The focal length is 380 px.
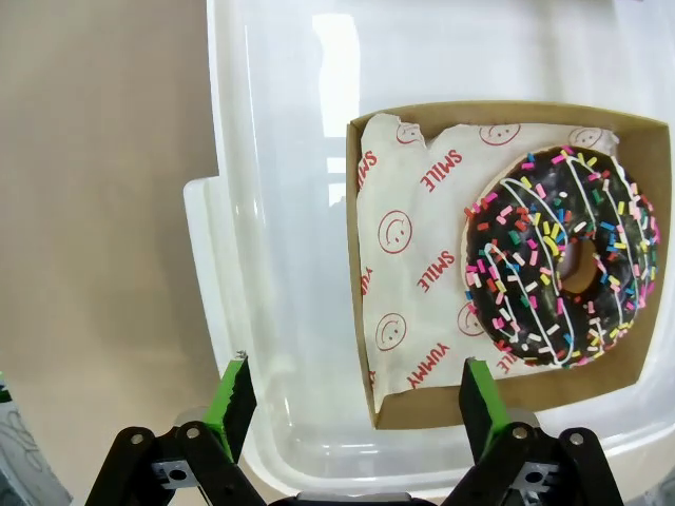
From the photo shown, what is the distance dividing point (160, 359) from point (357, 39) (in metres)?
0.195

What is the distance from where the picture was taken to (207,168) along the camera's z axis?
0.546 ft

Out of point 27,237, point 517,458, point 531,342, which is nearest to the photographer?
point 517,458

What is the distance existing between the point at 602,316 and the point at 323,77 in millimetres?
154

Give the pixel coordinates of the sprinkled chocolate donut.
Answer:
(564, 257)

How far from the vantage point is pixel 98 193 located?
0.173 m

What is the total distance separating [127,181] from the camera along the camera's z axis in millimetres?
170

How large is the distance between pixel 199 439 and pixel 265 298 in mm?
84

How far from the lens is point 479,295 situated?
141 millimetres

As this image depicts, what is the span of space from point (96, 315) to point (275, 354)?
11.6 cm

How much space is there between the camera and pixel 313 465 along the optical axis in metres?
0.192

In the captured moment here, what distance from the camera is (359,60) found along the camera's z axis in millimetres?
145

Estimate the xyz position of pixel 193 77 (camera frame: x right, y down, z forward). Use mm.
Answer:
(-67, -85, 155)

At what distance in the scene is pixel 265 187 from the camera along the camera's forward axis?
6.28 inches

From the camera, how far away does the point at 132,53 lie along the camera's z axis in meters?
0.151

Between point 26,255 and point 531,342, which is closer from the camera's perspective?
point 531,342

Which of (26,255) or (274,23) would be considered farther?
(26,255)

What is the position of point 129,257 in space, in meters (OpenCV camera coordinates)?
(-0.111, -0.002, 0.182)
